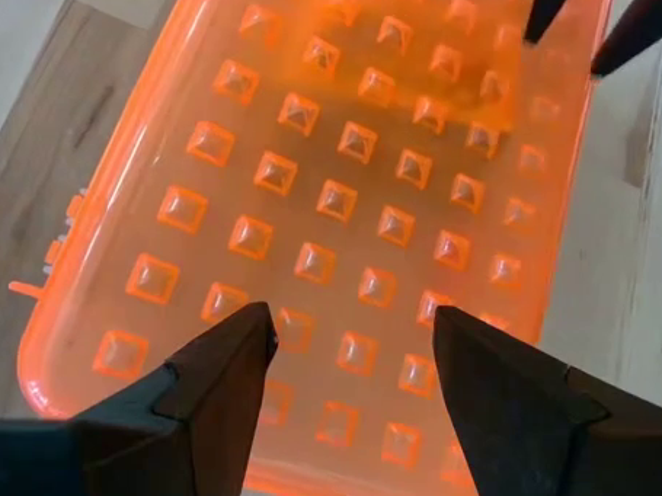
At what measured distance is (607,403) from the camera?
0.213 feet

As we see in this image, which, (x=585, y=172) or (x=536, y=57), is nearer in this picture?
(x=536, y=57)

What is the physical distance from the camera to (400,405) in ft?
0.436

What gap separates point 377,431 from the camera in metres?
0.131

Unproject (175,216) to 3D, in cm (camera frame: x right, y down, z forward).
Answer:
(-4.0, -0.8, 12.0)

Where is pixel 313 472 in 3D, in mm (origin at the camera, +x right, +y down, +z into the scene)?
(-5, 59, 125)

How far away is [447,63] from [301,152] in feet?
0.184

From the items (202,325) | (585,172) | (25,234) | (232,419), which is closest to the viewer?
(232,419)

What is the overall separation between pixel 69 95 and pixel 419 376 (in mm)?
139

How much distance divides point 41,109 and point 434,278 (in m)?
0.133

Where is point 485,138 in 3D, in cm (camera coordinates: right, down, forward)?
(4.8, -3.4, 14.9)

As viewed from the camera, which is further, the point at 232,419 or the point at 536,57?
the point at 536,57

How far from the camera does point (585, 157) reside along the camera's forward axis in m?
0.205

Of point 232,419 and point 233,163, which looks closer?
point 232,419

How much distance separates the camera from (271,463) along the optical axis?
0.121 m

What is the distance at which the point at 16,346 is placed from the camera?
13.6cm

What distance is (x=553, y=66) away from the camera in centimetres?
15.8

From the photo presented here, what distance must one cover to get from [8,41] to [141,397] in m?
0.140

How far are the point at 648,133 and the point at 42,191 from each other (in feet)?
0.815

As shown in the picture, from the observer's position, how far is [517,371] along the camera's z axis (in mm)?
74

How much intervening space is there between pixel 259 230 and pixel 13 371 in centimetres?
8.6

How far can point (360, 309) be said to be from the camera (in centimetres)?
13.2

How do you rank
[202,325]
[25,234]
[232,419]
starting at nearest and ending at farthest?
1. [232,419]
2. [202,325]
3. [25,234]
